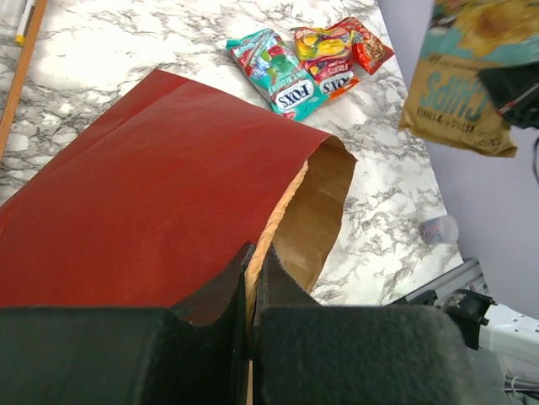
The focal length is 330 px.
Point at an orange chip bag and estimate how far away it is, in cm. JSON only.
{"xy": [324, 50], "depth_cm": 61.8}
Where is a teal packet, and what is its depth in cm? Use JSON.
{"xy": [263, 55], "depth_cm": 53.9}
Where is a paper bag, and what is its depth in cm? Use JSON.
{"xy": [145, 207], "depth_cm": 19.3}
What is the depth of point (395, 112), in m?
0.778
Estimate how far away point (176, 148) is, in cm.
21.9
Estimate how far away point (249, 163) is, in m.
0.187
